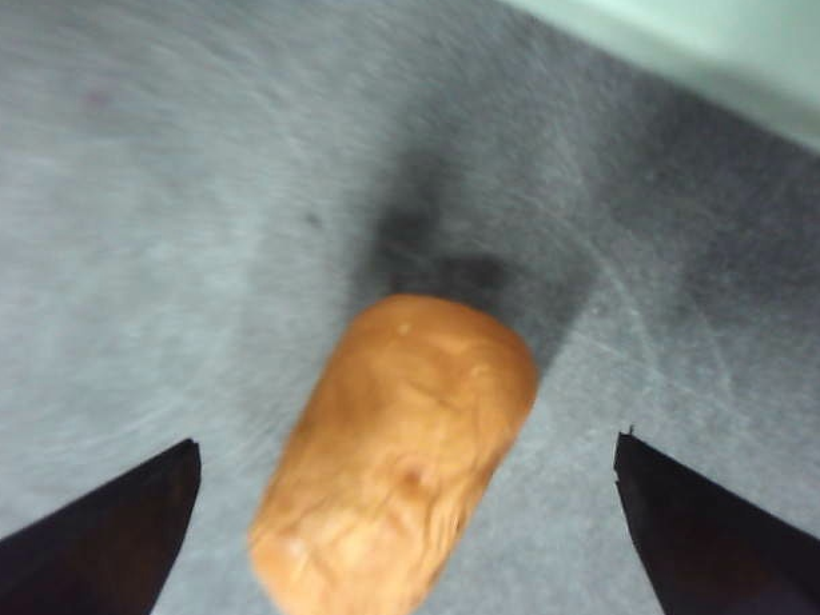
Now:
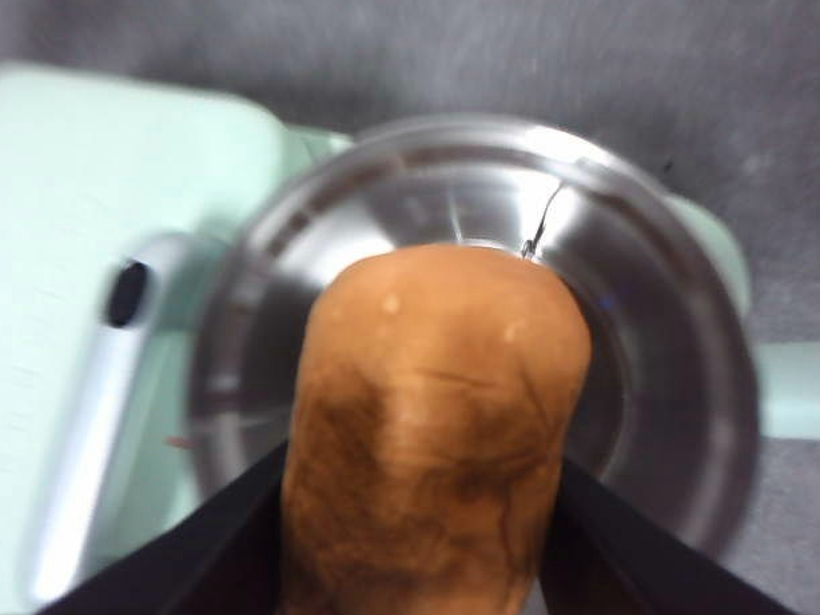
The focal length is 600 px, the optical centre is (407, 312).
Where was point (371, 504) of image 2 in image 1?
moved
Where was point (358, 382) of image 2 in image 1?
moved
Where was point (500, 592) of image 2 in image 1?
moved
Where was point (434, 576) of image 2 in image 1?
moved
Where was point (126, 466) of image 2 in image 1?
out of view
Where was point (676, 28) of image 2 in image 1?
out of view
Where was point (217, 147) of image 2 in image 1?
out of view
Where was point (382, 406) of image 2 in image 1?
moved
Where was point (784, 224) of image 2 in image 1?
out of view
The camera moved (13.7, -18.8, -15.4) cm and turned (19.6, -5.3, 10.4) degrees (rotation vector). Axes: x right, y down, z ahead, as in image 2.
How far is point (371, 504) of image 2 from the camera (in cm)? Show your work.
Same point in image 1: it moved, so can't triangulate
Depth ≈ 8.7 cm
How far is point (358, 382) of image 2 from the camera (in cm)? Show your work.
Same point in image 1: it moved, so can't triangulate
Depth ≈ 8.7 cm
